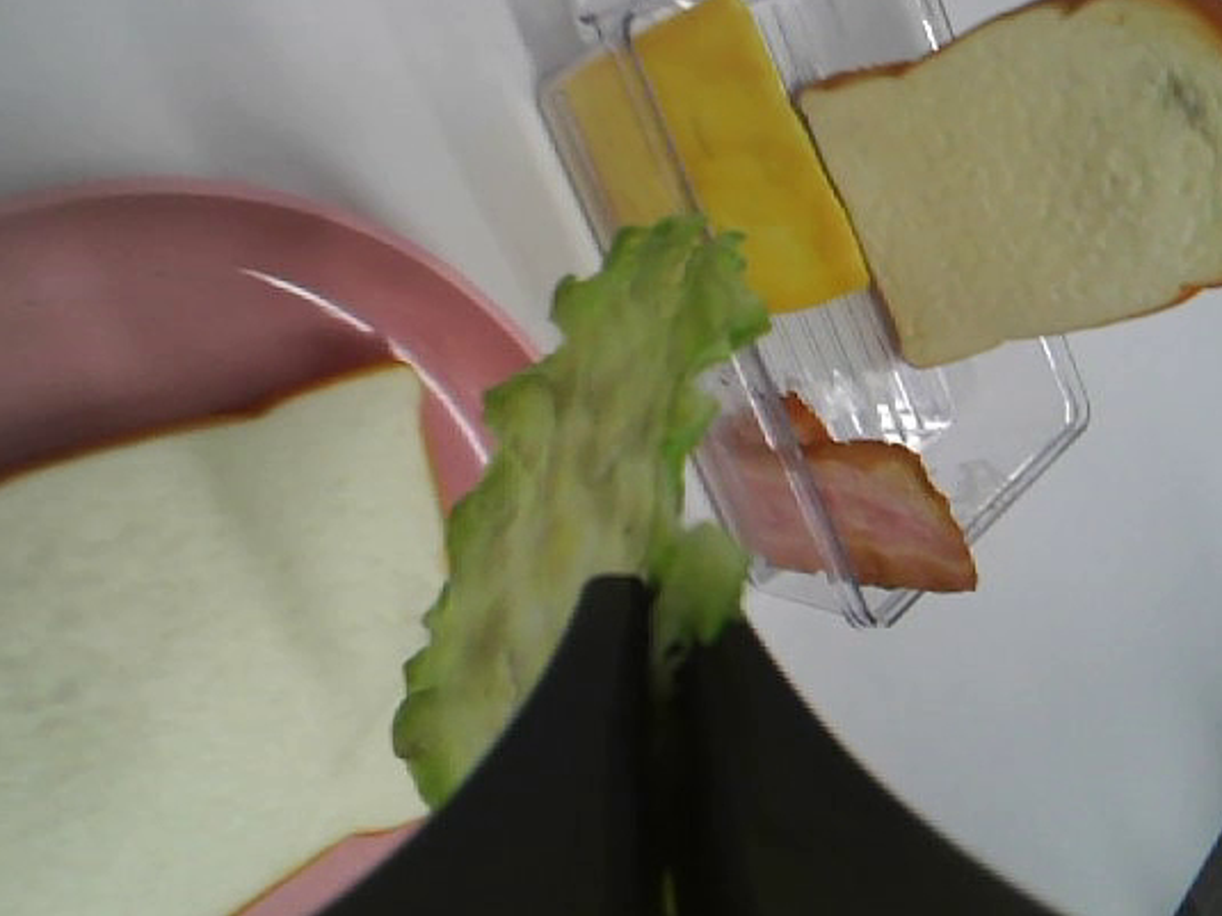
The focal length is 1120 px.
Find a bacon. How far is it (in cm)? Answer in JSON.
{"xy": [901, 533], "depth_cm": 28.9}
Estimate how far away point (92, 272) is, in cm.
24.0
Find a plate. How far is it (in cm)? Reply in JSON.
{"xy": [97, 311], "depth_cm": 24.3}
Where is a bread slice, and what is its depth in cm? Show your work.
Pixel: (1076, 167)
Edges: (1008, 13), (1123, 317)
Size in pixels = √((1123 - 1008)² + (317 - 13)²) = 325 px
Physical size ≈ 9.9 cm
Distance from the camera = focal length × physical size / size in pixels = 1120 × 9.9 / 325 = 34.1 cm
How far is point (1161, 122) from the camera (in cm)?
32.7
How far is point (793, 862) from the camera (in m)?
0.068
